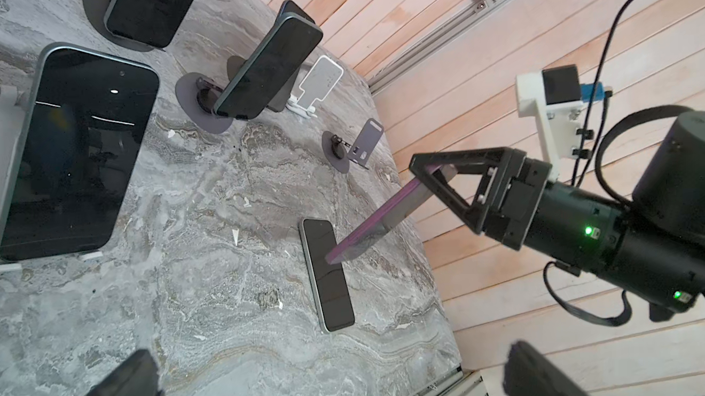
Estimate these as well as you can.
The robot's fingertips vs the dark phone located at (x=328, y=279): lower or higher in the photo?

In the photo, the robot's fingertips appear lower than the dark phone located at (x=328, y=279).

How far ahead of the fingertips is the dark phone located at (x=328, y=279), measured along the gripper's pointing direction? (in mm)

The remaining forward travel before the fingers are even with the dark phone located at (x=328, y=279) is 318 millimetres.

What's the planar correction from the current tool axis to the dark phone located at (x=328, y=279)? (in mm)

In the tool frame, pointing the fingers straight at the dark phone located at (x=328, y=279) calls for a shift of 1 millimetre right and 276 millimetres down.

